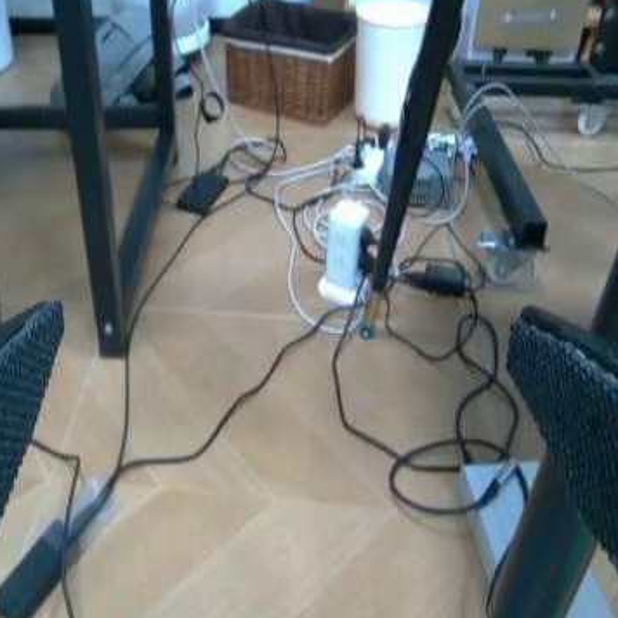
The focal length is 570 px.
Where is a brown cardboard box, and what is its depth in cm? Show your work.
Location: (535, 2)
Endpoints: (479, 4), (587, 9)
Apparent size = √((587 - 479)² + (9 - 4)²) = 108 px
Actual size ≈ 35.4 cm
Depth = focal length × actual size / apparent size = 570 × 35.4 / 108 = 186.8 cm
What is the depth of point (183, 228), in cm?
150.7
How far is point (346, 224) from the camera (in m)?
1.218
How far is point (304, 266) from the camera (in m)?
1.390
